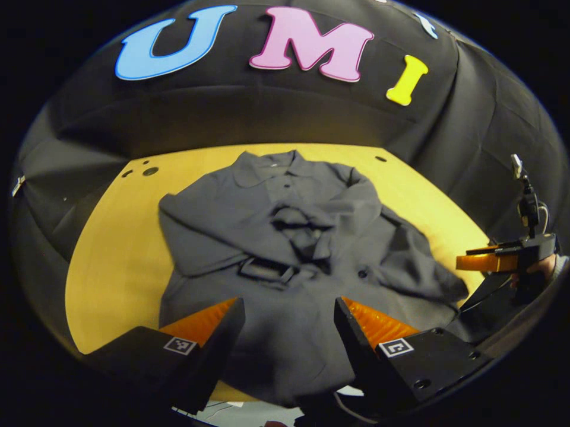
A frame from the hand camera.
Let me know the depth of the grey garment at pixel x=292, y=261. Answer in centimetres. 23 cm
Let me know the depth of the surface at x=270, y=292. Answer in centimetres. 22 cm
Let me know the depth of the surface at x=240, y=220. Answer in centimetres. 27 cm
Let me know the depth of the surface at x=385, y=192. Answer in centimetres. 49 cm
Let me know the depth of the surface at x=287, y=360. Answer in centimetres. 15 cm
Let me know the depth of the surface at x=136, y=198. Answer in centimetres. 37 cm
